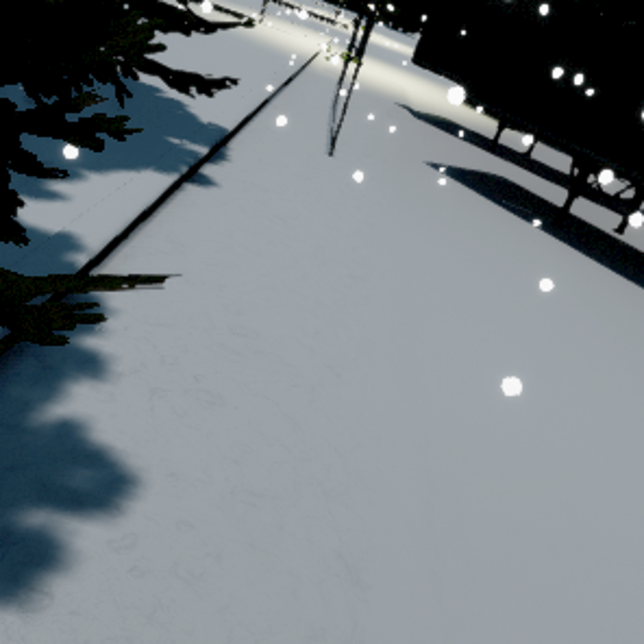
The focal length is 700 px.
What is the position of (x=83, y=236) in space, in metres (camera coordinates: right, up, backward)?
(-1.93, 0.65, -5.78)

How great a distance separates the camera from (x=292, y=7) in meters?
49.8

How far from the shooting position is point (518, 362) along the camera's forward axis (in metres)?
7.21

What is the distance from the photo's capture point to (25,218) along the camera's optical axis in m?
5.83

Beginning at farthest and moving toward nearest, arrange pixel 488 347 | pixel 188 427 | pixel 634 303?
pixel 634 303 → pixel 488 347 → pixel 188 427

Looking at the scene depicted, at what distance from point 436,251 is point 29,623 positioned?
806cm

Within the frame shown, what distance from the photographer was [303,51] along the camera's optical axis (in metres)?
25.4

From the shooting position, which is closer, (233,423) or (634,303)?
(233,423)

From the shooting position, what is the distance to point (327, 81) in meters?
21.6

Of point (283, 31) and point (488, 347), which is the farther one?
point (283, 31)

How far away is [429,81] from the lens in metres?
35.0

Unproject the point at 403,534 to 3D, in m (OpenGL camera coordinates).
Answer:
(0.50, -1.30, -4.09)

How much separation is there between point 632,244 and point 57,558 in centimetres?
1454

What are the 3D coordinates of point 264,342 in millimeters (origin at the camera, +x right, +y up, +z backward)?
(-459, -195, -5535)

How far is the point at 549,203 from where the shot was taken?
16.3 meters

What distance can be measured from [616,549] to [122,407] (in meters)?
3.46

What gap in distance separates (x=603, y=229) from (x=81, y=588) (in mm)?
14865

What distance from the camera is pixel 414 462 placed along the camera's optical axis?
486 centimetres

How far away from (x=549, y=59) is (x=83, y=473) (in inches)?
490

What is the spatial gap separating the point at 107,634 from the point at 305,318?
152 inches

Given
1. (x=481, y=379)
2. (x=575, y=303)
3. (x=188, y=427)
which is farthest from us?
(x=575, y=303)

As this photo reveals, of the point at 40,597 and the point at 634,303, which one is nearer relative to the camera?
the point at 40,597

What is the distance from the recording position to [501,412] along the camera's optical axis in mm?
6040
